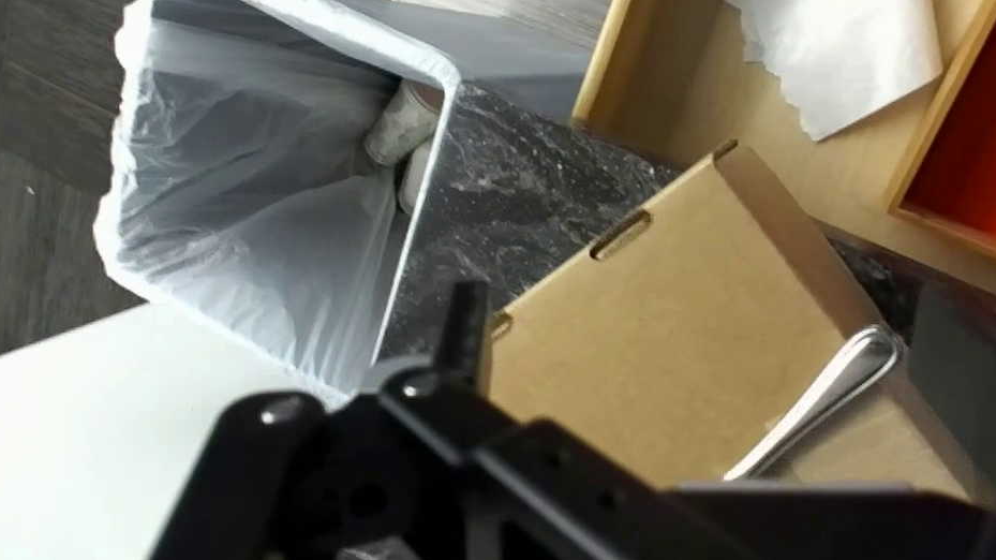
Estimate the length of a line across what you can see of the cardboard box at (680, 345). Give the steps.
Physical size ~ 12.3 cm
Endpoints: (598, 239), (755, 442)
Size in the image = sqrt((755 - 598)**2 + (442 - 239)**2) = 257 px
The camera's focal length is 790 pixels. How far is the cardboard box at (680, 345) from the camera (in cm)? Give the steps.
Distance = focal length * physical size / size in the image = 790 * 12.3 / 257 = 37.8 cm
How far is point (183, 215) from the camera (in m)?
0.892
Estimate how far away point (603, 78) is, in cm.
53.7
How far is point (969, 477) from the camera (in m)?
0.348
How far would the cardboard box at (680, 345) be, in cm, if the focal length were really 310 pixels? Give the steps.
Distance = focal length * physical size / size in the image = 310 * 12.3 / 257 = 14.8 cm
